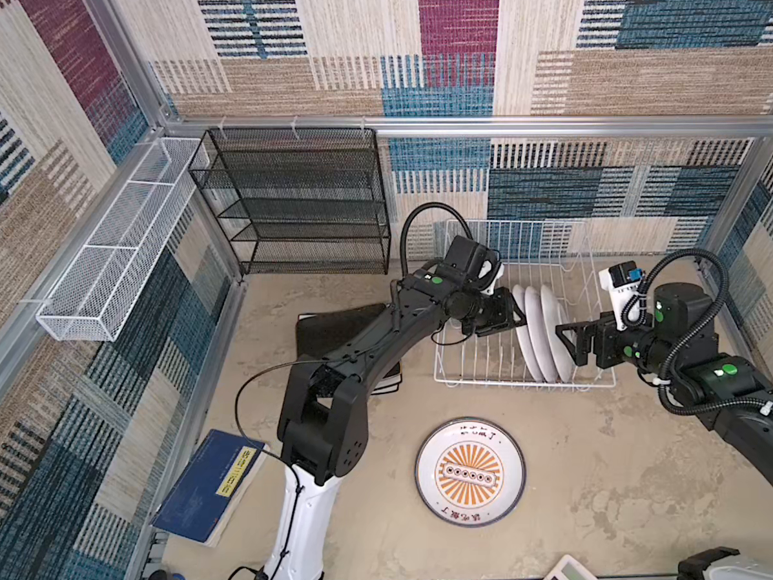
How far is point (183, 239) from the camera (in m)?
1.040
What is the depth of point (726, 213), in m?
1.127
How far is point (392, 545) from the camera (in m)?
0.818
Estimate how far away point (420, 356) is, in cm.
105.5
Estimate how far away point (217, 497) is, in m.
0.861
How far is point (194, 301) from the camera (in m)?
1.082
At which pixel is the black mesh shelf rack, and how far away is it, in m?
(287, 199), 1.112 m
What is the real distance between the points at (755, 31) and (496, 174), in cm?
52.1
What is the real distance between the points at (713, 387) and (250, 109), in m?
0.917
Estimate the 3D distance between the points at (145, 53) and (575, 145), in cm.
82.0
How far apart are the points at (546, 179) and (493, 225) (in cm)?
16.6
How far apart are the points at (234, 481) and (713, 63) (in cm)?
114.5
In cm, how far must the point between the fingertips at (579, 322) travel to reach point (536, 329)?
11.6
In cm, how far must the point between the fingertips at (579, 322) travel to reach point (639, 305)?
12.7
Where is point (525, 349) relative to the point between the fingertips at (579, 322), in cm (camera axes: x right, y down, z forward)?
-7.3, 5.0, 9.4
